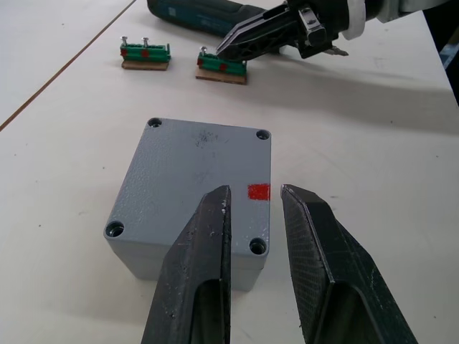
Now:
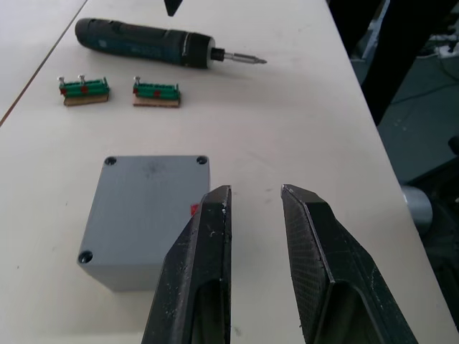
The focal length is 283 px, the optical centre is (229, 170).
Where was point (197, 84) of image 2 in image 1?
[265, 67]
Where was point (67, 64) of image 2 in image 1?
[132, 29]
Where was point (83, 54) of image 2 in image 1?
[151, 21]
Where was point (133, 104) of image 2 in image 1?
[196, 76]
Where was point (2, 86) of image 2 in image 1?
[66, 41]
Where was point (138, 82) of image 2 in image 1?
[203, 52]
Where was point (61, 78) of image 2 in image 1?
[124, 37]
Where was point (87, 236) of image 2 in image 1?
[121, 203]
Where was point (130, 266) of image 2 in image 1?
[164, 251]
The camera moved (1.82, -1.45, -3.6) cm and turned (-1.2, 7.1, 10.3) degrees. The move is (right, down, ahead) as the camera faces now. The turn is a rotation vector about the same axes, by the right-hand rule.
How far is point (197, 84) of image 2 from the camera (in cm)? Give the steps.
Same point in image 1: (265, 67)
Lens distortion: small
Without the rotation = (265, 67) rotated by (1.2, -7.1, -10.3) degrees = (211, 59)
Disparity in y = 59 - 84 = -25 px
Pixels from centre = 59 - 170 = -111 px
Depth = (focal length · move down - pixels from centre · move ahead) / disparity = (283 · (-1.45) - (-111) · (-3.6)) / (-25) = (-410.35 - 399.6) / (-25) = -809.95 / (-25) = 32.4 cm
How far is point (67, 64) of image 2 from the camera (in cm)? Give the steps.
Same point in image 1: (132, 29)
Lens distortion: small
Without the rotation = (132, 29) rotated by (1.2, -7.1, -10.3) degrees = (63, 37)
Disparity in y = 37 - 64 = -27 px
Pixels from centre = 37 - 170 = -133 px
Depth = (focal length · move down - pixels from centre · move ahead) / disparity = (283 · (-1.45) - (-133) · (-3.6)) / (-27) = (-410.35 - 478.8) / (-27) = -889.15 / (-27) = 32.9 cm
